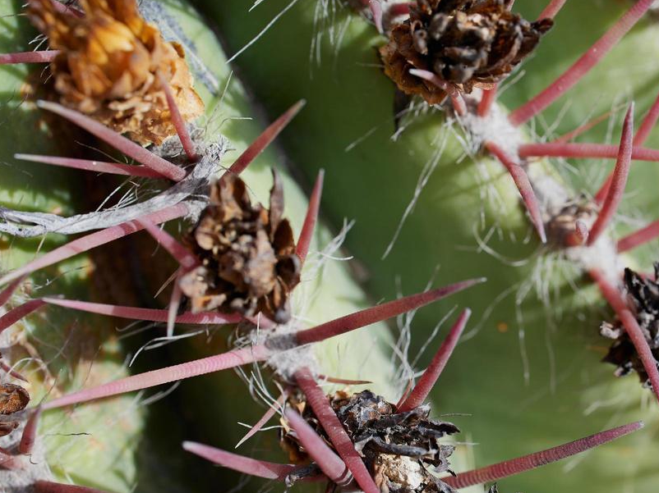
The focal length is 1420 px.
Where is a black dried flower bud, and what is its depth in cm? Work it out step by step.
Location: (458, 35)
Edge pixels: (383, 66), (551, 20)
Span in the image = sqrt((551 - 383)**2 + (66 - 20)**2) = 174 px
True span ~ 2.7 cm
Depth = focal length * true span / span in the image = 1420 * 2.7 / 174 = 22.0 cm
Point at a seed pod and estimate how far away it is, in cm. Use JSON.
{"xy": [114, 58], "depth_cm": 20.1}
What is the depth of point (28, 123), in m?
0.238
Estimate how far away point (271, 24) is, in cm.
25.0
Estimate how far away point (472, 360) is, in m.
0.274
